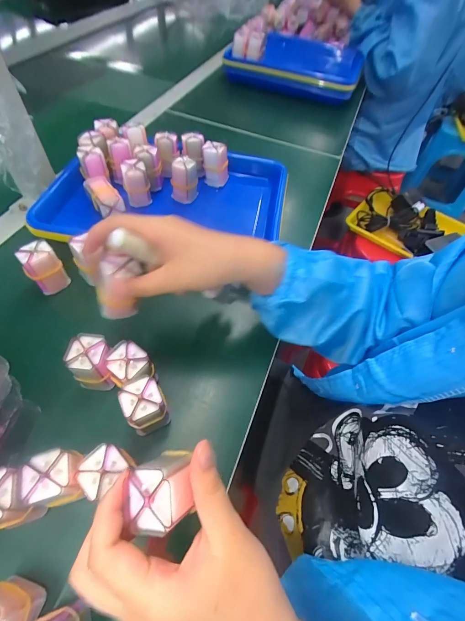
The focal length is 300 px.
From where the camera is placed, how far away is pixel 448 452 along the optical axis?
0.580ft

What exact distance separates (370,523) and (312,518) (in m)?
0.082

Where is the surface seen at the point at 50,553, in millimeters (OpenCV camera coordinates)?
(-164, 220, 269)

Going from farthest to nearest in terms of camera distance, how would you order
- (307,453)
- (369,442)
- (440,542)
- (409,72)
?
1. (409,72)
2. (307,453)
3. (369,442)
4. (440,542)

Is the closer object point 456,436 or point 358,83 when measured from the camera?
point 456,436

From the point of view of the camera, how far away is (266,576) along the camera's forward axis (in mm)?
181

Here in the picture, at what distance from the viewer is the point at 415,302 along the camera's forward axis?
0.889 ft

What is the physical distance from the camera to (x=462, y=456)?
6.64 inches

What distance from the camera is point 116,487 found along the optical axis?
0.176 meters

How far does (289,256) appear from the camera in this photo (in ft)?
0.912

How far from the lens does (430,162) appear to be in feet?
4.663

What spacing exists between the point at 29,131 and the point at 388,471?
532mm

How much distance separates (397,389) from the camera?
0.748 ft

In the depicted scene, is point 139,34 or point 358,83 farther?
point 139,34

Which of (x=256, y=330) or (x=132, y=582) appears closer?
(x=132, y=582)

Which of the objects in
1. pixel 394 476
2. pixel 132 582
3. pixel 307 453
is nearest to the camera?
pixel 132 582

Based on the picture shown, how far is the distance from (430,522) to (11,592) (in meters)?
0.282

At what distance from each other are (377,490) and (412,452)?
0.052 meters

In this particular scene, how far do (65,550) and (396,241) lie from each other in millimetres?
939

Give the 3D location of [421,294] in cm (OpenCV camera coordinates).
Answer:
(17.1, -1.5, 26.8)

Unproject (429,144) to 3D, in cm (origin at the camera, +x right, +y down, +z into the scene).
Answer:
(88.7, -74.5, 134.0)

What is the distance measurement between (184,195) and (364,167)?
0.870 m

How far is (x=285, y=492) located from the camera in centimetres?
33.6
